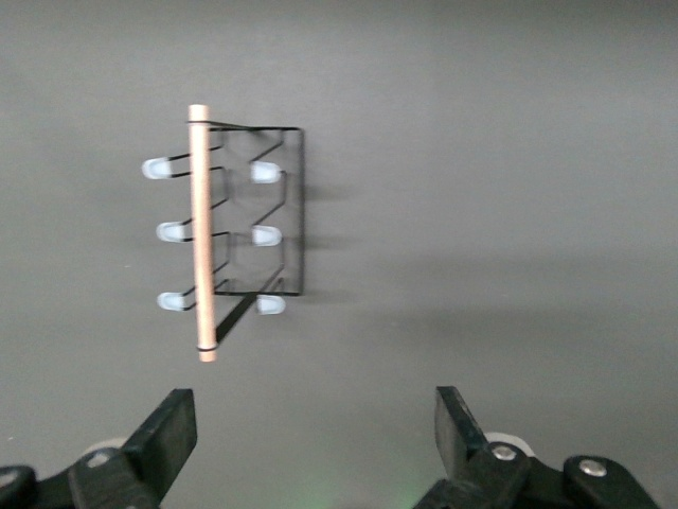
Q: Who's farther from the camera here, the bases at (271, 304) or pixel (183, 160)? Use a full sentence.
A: Of the bases at (271, 304) and pixel (183, 160), the one sitting further away is pixel (183, 160).
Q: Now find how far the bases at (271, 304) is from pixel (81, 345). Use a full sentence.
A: Measured point to point, pixel (81, 345) and the bases at (271, 304) are 38.8 cm apart.
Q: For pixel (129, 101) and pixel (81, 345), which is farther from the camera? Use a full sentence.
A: Of pixel (129, 101) and pixel (81, 345), the one sitting further away is pixel (81, 345).
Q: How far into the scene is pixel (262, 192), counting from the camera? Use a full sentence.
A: Along the camera's viewing axis, pixel (262, 192) is 55.0 cm out.
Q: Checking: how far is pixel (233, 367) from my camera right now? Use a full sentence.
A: Pixel (233, 367) is at a depth of 61.4 cm.
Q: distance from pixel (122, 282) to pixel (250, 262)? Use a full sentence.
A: The distance separating pixel (122, 282) and pixel (250, 262) is roughly 19.5 cm.
